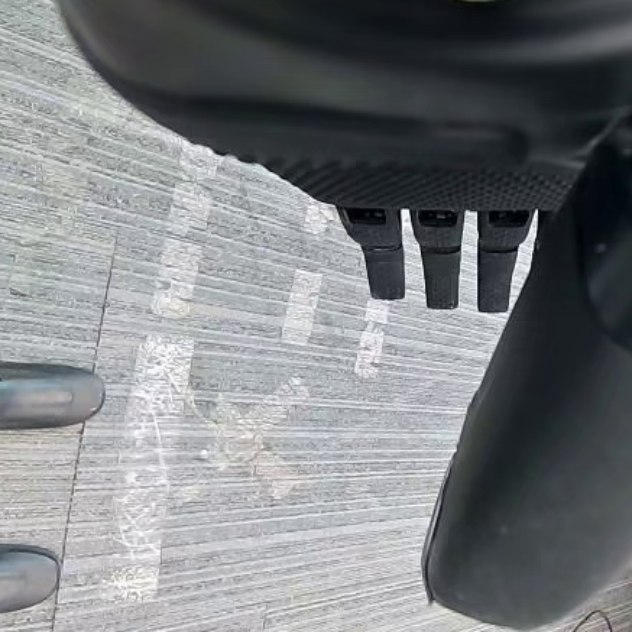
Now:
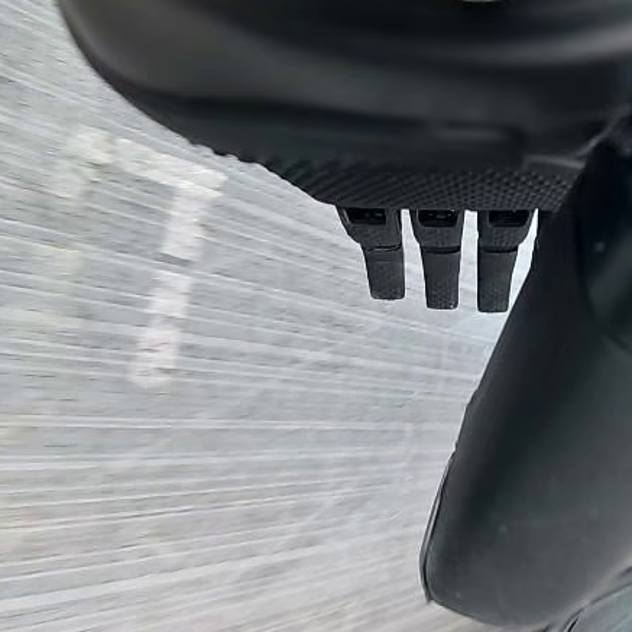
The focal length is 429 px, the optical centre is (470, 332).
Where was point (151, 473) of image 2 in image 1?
[366, 444]
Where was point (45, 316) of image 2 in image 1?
[306, 324]
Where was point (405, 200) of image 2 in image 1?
on the gripper
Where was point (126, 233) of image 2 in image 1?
[354, 261]
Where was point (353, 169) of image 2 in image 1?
on the gripper
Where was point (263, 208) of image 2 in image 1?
hidden
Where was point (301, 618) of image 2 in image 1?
hidden
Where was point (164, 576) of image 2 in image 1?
[373, 524]
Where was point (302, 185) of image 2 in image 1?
on the gripper
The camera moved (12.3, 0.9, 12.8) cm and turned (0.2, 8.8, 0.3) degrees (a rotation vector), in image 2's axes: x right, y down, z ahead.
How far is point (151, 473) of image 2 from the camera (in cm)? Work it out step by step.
Same point in image 1: (366, 444)
Lens distortion: small
Without the rotation = (366, 444) rotated by (-0.2, -8.8, -0.3) degrees = (293, 452)
Disparity in x = 293 − 151 = 142 px
Pixels from centre = 293 − 470 = -177 px
Depth = (focal length × move right − pixels from centre × move ahead) ÷ disparity = (429 × 12.3 − (-177) × 12.8) ÷ 142 = (5276.7 − (-2265.6)) ÷ 142 = 7542.3 ÷ 142 = 53.1 cm
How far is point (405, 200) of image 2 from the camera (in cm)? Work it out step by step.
Same point in image 1: it moves with the camera, so can't triangulate
Estimated depth ≈ 8.9 cm
